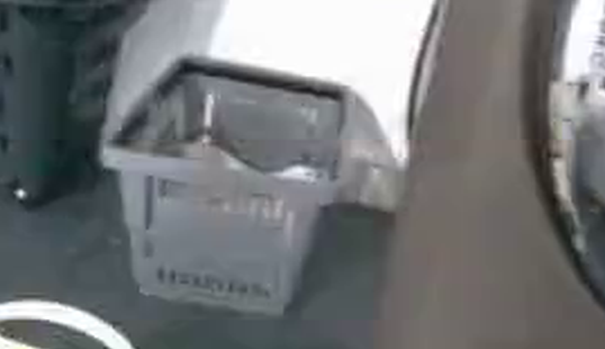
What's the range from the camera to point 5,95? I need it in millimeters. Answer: From where the picture was taken, point 5,95 is about 1109 mm away.
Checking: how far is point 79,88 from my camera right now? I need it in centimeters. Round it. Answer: In this image, the depth of point 79,88 is roughly 121 cm.
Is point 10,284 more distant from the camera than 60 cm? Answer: yes
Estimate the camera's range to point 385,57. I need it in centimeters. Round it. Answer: From the viewpoint of this photo, point 385,57 is 126 cm away.
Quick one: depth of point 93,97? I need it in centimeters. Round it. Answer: The distance between the lens and point 93,97 is 127 cm.
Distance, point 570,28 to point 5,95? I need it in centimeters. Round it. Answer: The estimated distance from point 5,95 to point 570,28 is 87 cm.
